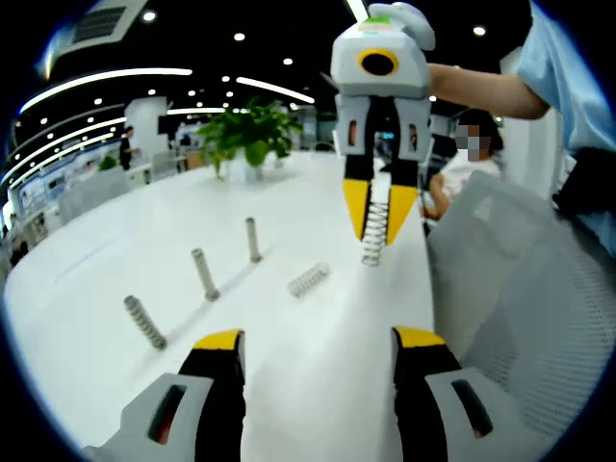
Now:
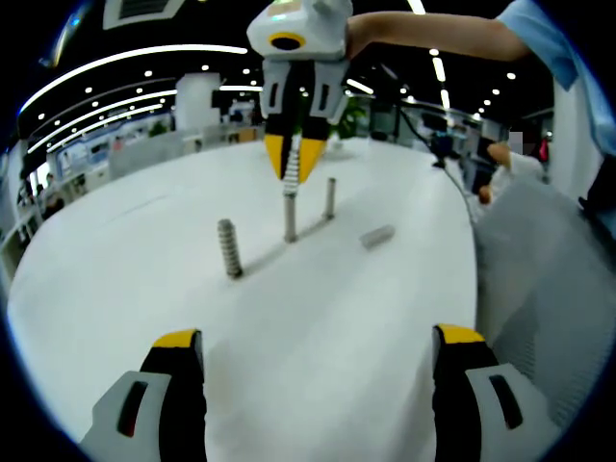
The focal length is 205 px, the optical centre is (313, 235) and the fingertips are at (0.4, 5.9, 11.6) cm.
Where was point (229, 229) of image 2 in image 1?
[136, 306]
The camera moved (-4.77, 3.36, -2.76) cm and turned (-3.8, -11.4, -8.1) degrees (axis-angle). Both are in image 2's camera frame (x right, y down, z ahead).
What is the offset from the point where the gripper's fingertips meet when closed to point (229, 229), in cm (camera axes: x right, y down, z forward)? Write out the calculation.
Same point in image 1: (136, 306)
Lens distortion: too large to triangulate
Estimated depth ≈ 15.8 cm
Right of the camera ≈ -6.9 cm
Down from the camera ≈ -0.5 cm
Offset = (right, down, depth) - fingertips = (-6.9, -0.5, 15.8) - (0.4, 5.9, 11.6) = (-7.3, -6.4, 4.2) cm
Between the fingers? no
